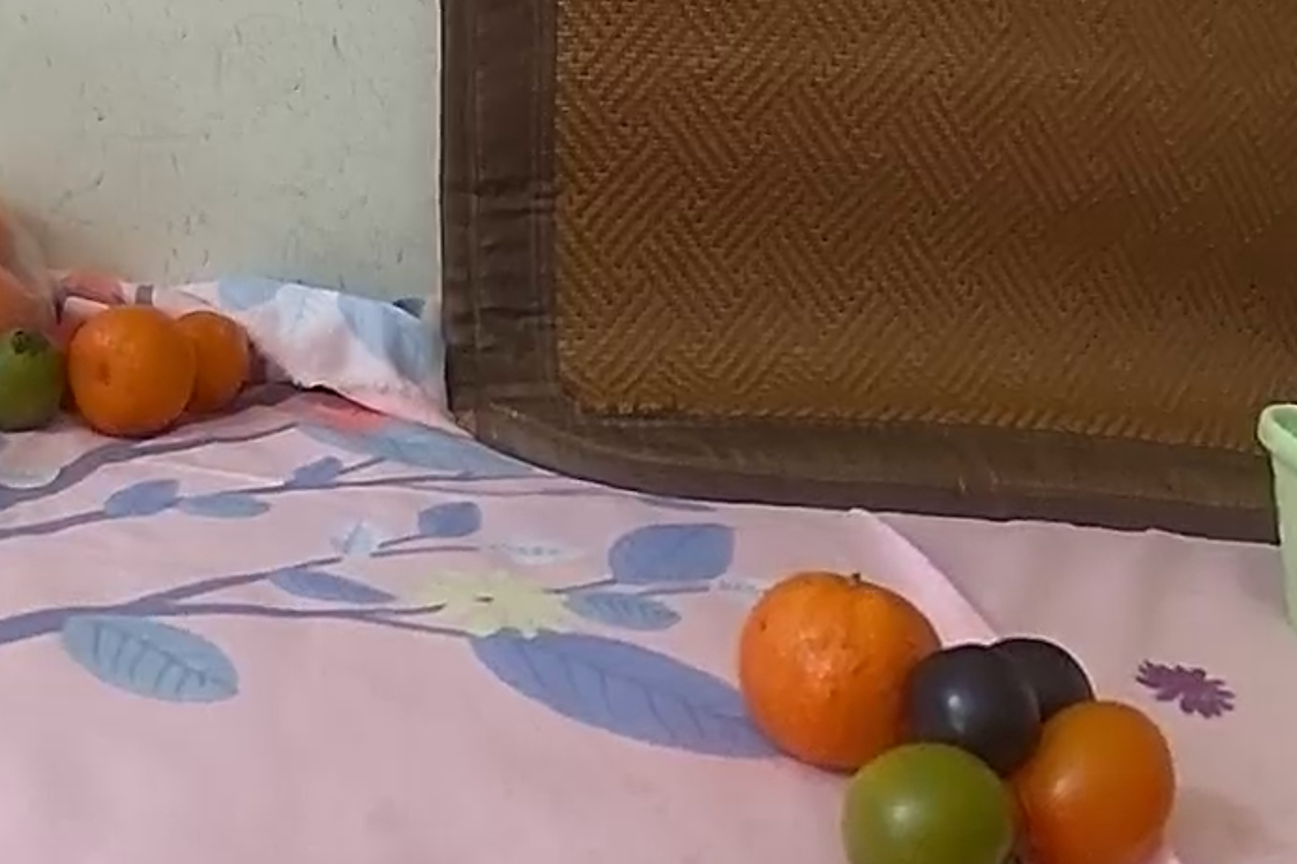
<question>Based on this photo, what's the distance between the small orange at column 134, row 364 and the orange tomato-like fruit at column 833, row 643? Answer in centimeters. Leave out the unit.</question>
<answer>22.5</answer>
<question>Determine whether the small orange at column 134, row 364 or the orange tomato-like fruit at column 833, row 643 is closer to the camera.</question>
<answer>orange tomato-like fruit</answer>
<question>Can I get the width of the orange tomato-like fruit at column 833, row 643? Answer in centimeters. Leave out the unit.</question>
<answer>3.2</answer>
